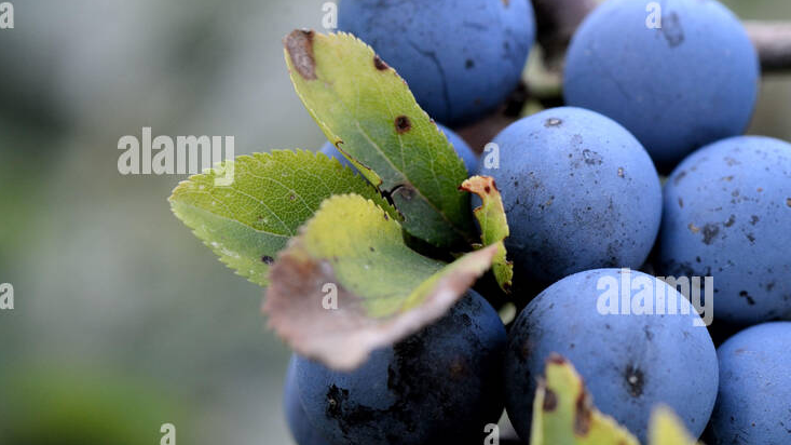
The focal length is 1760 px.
Question: What's the camera's distance to the round blue fruit located at (614, 348)? (Unit: mm)
Answer: About 110 mm

Question: What's the camera's distance to point (670, 341)? (Unit: mm)
Answer: About 112 mm

Question: What's the camera's distance to point (690, 116)? (Unit: mm)
Answer: About 132 mm

Question: What's the camera's distance to point (345, 277)? (Unit: mm)
Answer: About 105 mm

Question: What's the camera's distance to point (683, 51)? (Unit: mm)
Answer: About 131 mm

Question: Distance of point (345, 277) relative to the round blue fruit located at (614, 348)? (Unit: mm)
Answer: About 17 mm

